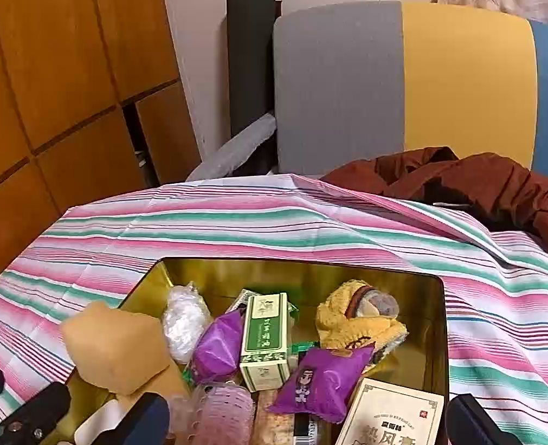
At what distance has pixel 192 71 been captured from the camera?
130.1cm

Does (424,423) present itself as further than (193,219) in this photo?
No

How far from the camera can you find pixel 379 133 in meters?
0.887

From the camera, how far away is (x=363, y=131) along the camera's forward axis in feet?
2.965

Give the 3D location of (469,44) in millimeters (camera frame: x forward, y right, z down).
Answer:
(696, 490, -516)

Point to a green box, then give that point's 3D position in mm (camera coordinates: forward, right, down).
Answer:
[264,341], at (216, -7, 80)

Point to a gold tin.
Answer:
(439, 330)

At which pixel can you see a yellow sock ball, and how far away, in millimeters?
(358,319), 221 millimeters

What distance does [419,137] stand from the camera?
84.4cm

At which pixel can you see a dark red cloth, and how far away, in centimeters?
[515, 194], 33.9 centimeters

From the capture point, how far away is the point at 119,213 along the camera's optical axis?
59.1 cm

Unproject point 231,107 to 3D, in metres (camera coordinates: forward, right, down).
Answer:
(1.141, -0.154, -0.417)

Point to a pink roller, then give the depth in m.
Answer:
(222, 433), 0.177 m

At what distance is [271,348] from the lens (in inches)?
8.25

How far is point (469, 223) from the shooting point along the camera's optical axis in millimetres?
355

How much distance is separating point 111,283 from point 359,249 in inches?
12.39

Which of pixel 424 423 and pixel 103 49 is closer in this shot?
pixel 424 423

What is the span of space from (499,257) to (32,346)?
1.912 feet

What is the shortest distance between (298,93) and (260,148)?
0.688 feet

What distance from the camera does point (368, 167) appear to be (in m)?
0.689

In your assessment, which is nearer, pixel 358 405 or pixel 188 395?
pixel 358 405

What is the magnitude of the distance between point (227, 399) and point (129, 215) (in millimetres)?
459
